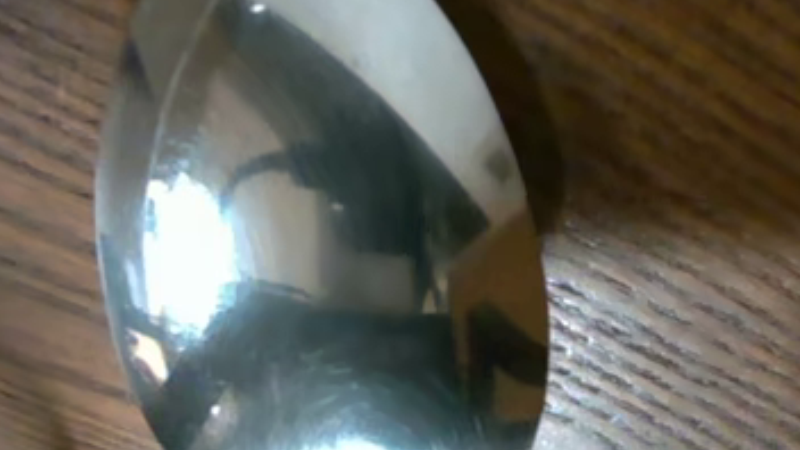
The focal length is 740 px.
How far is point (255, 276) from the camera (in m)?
0.07
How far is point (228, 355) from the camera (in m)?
0.07
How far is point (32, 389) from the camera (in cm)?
8.8
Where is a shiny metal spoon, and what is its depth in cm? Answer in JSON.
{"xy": [321, 253], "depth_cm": 6.6}
